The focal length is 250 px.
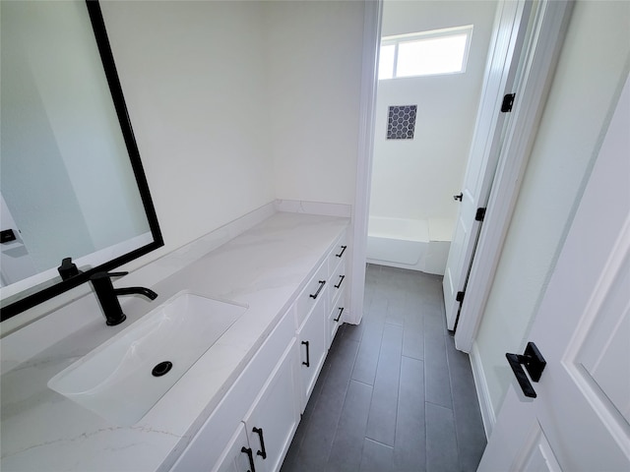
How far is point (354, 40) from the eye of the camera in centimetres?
136

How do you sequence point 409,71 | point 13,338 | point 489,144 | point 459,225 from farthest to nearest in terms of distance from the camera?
point 409,71, point 459,225, point 489,144, point 13,338

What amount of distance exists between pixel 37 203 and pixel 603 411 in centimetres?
134

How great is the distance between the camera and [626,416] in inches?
15.6

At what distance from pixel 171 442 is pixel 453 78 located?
136 inches

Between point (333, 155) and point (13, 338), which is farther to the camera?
point (333, 155)

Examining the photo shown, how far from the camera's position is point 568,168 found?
867mm

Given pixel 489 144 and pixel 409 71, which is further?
pixel 409 71

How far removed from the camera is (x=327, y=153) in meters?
1.63

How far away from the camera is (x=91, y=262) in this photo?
2.71 feet

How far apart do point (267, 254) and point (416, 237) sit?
2138mm

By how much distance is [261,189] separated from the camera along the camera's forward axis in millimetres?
1679

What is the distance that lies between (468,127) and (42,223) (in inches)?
134

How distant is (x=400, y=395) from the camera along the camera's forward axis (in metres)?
1.49

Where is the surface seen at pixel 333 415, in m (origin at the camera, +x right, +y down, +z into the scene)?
(0.10, 0.99, 1.39)

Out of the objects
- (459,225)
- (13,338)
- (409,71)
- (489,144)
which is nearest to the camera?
(13,338)

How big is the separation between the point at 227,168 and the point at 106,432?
1150mm

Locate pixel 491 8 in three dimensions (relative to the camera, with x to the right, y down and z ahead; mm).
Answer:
(1658, -2138, 2367)

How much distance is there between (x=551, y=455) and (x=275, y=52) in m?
2.01

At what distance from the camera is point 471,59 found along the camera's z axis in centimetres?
254

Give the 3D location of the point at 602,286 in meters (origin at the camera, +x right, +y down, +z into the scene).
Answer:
(0.51, 0.09, 0.45)

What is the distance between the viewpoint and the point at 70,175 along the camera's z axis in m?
0.76

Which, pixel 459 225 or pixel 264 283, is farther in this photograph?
pixel 459 225
